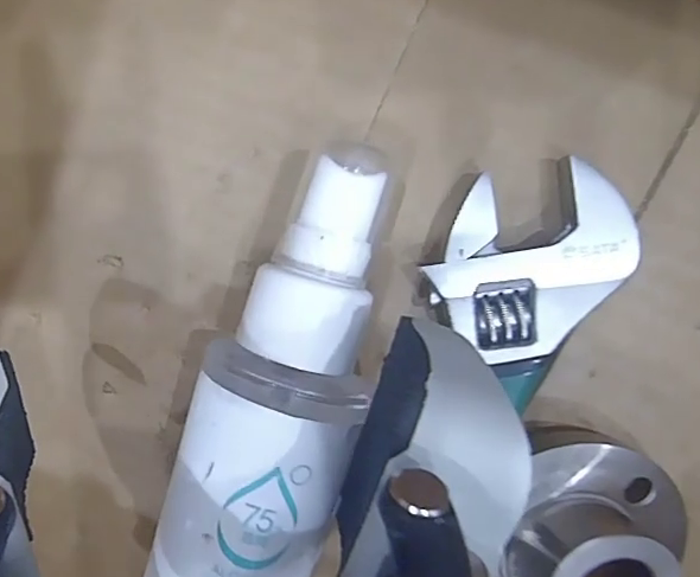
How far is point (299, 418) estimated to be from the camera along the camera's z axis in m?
0.109

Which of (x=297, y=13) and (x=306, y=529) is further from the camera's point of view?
(x=297, y=13)

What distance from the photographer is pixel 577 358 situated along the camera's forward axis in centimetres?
14.8

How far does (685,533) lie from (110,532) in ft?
0.481

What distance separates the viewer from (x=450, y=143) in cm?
14.0

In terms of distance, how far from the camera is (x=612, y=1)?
138 millimetres

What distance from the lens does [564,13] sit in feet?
0.453

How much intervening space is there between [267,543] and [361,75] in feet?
0.344

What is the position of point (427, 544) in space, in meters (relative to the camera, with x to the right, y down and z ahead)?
(0.011, 0.035, 0.078)

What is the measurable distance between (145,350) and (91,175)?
4.7 cm

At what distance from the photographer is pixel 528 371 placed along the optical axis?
5.59 inches

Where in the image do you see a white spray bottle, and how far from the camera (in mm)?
(235, 514), 110 mm

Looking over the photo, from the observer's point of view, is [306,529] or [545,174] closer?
[306,529]

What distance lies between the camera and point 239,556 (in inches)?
4.37

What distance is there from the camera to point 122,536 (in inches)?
5.82

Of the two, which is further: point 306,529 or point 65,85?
point 65,85

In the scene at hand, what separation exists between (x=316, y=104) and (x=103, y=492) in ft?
0.384

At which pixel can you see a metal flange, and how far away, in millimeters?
(602, 552), 132 millimeters

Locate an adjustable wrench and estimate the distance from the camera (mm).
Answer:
(529, 276), 139 mm

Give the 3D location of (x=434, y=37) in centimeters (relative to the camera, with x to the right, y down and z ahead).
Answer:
(1.7, -5.5, 13.8)
